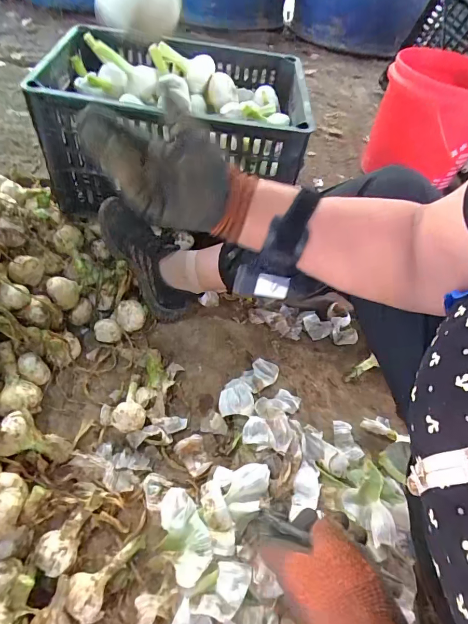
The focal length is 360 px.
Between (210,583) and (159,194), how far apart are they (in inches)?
17.15

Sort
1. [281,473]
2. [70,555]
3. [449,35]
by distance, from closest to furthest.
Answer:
1. [70,555]
2. [281,473]
3. [449,35]

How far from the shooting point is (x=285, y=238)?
1.045ft

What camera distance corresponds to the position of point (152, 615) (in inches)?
16.15

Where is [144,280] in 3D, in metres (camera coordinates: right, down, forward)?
(-0.161, -0.057, 0.649)

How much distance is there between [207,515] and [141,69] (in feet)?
2.363

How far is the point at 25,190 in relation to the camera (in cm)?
67.1

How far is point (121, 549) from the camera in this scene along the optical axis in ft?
1.501

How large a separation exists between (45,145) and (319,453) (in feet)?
2.168

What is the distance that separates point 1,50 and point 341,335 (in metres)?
1.386

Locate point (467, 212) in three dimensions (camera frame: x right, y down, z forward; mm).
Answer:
(154, -66, 238)

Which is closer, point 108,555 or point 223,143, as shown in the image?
point 108,555

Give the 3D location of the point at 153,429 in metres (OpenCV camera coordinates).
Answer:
(-0.121, 0.177, 0.543)

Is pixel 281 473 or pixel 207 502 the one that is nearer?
pixel 207 502

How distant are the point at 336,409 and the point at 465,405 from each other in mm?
443

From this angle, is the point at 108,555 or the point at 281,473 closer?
the point at 108,555

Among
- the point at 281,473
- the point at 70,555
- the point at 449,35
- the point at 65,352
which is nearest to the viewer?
the point at 70,555

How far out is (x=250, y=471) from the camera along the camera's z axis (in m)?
0.487

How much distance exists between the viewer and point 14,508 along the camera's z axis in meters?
0.409

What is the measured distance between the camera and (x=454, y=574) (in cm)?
17.1

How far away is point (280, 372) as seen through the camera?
0.638 metres

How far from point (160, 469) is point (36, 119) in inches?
22.40

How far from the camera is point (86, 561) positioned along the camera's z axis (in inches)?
17.79
